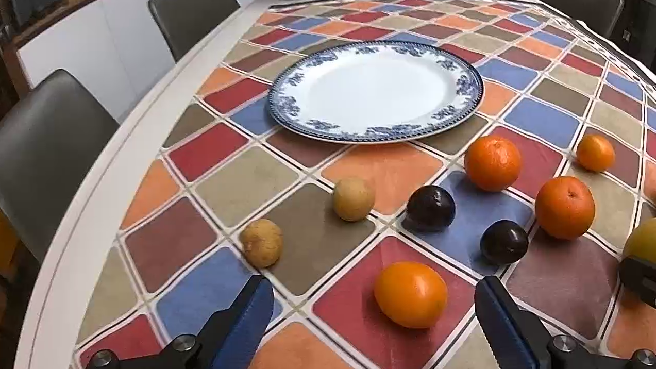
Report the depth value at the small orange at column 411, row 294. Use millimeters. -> 140 millimeters.
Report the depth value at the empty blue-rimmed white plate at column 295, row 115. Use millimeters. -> 270 millimeters.
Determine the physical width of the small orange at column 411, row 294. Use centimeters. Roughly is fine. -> Approximately 4 centimeters.
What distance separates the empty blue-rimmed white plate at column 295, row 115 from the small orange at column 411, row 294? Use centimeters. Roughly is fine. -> Straight line: 20 centimeters.
